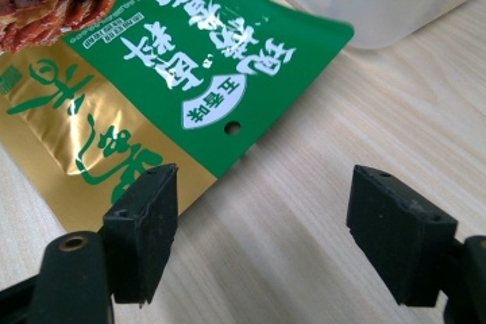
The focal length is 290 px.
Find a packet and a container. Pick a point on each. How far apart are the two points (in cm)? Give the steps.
Packet: at (159, 88), depth ≈ 15.1 cm
Container: at (385, 20), depth ≈ 14.7 cm
Gap in the image plane ≈ 11.9 cm
Depth gap = 15.1 - 14.7 = 0.4 cm
Straight-line distance = sqrt(gap in the image plane^2 + depth gap^2) = sqrt(11.9^2 + 0.4^2) = 11.9 cm
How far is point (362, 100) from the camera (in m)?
0.157
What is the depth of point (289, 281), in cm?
12.0
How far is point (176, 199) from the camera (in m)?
0.094
